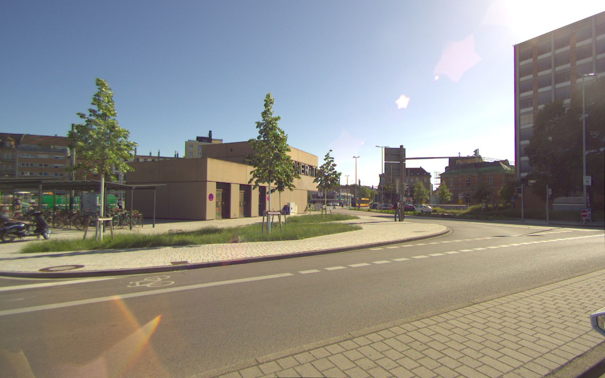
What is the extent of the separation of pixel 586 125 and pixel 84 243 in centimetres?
5392

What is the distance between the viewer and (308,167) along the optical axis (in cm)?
4121

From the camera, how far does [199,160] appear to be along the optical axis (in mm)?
23403

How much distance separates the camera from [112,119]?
1117 cm

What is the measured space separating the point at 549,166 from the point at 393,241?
47.7 meters

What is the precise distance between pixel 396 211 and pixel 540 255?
17559 mm

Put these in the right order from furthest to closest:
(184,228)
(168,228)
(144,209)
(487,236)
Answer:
(144,209) → (184,228) → (168,228) → (487,236)

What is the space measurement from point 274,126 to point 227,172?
1301cm

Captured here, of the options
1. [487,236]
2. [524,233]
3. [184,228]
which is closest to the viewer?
[487,236]

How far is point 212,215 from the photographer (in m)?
23.9

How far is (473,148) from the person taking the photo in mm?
28734

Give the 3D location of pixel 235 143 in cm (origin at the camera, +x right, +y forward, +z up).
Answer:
(-741, 3329, 496)

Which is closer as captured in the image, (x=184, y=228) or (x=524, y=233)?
(x=524, y=233)

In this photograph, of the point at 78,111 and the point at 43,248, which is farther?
the point at 78,111

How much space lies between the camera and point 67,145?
11161 millimetres

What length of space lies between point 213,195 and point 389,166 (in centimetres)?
1474

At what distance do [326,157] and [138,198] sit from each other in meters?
16.3

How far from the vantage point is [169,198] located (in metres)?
24.6

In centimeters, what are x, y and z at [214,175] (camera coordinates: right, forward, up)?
(-703, 2400, 116)

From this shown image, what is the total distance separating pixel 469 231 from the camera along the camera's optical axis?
15034mm

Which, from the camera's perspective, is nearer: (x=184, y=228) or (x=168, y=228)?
(x=168, y=228)

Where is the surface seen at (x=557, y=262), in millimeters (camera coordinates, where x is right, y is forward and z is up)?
(5847, 7180, -1576)

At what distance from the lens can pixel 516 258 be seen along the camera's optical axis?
25.1 feet
